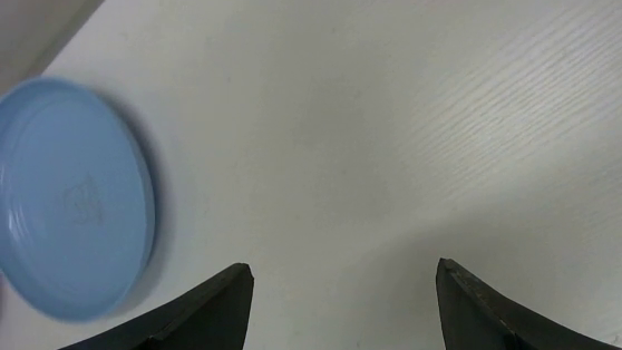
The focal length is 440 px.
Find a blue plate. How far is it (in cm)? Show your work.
Position in the image: (78, 216)
Edge pixels: (77, 86), (77, 320)
Apparent size = 320 − 86 = 234 px
Real size ≈ 19.2 cm
Distance = focal length × real size / apparent size = 440 × 19.2 / 234 = 36.1 cm
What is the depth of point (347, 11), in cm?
27.1
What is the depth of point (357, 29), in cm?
27.0
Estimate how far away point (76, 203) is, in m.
0.371
